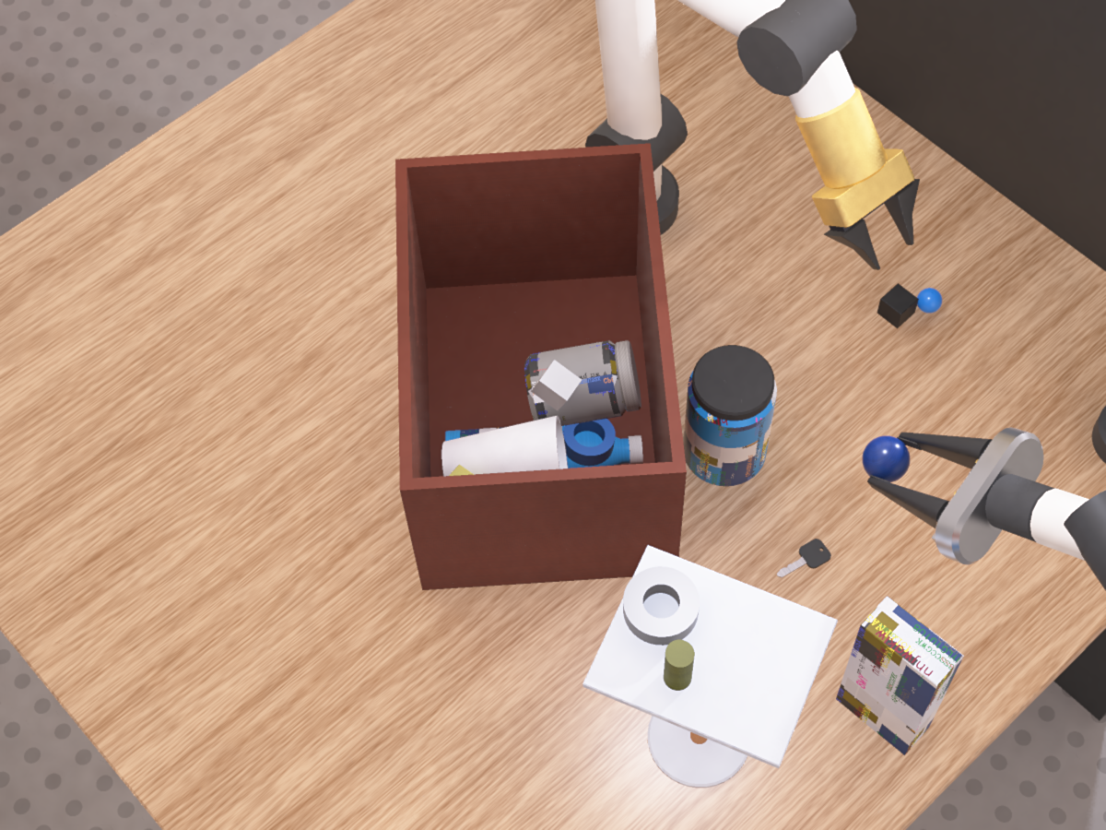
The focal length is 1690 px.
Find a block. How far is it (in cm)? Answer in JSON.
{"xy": [897, 305], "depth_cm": 184.3}
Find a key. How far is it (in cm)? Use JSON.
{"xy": [808, 557], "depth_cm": 172.4}
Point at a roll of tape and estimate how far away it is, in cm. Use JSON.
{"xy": [667, 586], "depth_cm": 145.5}
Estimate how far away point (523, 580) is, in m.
1.714
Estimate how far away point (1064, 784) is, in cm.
251.8
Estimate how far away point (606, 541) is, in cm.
164.7
